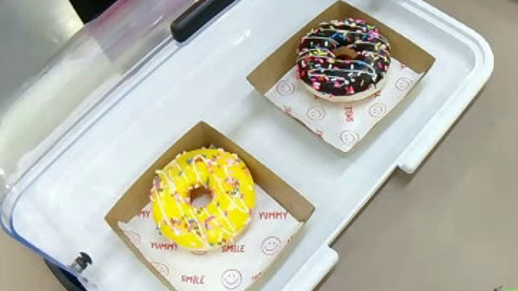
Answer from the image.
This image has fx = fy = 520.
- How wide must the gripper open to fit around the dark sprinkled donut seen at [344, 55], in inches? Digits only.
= 3.5
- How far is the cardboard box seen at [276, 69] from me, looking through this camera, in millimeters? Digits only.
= 516
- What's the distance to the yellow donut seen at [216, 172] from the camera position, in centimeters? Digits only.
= 44.3
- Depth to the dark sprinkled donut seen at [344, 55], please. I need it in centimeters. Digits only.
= 49.7
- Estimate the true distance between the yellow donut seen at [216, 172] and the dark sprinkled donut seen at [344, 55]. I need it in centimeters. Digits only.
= 16.7
